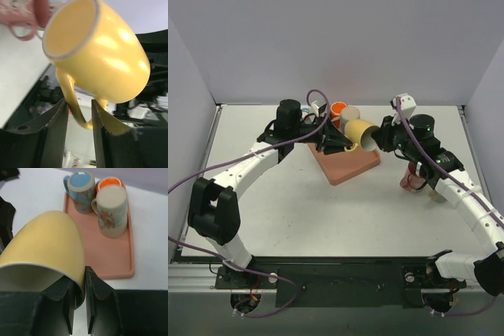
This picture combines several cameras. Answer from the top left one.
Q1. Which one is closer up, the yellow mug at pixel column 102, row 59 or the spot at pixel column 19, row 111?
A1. yellow mug at pixel column 102, row 59

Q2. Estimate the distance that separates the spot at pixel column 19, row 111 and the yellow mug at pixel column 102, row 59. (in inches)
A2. 18.4

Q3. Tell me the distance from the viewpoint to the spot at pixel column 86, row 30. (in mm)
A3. 96

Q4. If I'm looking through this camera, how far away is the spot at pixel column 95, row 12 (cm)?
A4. 9.5

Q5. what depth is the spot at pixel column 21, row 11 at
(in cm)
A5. 31.4

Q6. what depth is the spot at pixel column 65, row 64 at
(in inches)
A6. 4.0

